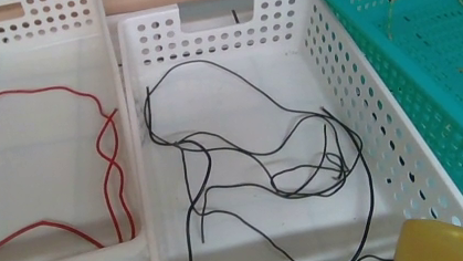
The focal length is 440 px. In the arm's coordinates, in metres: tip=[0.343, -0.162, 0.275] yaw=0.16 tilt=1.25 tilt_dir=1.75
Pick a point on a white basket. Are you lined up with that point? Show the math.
White basket: at (24, 166)
Where the gripper would land if it went straight down: below the image
Gap right in the image ≈ -0.165 m
Gap up in the image ≈ 0.200 m
Image right, in the arm's axes = (cos(yaw), sin(yaw)) = (cos(0.16), sin(0.16)) = (0.987, 0.159)
Image up, in the arm's axes = (-sin(yaw), cos(yaw)) = (-0.159, 0.987)
Move = gap right × image right + gap up × image up = -0.165 × (0.987, 0.159) + 0.200 × (-0.159, 0.987) = (-0.195, 0.171) m
Goal = tip + move = (0.343, -0.162) + (-0.195, 0.171) = (0.148, 0.009) m
Distance to move = √((-0.195)² + 0.171²) = 0.259 m
Lined up (within 0.02 m)? 0.259 ≥ 0.02, so no
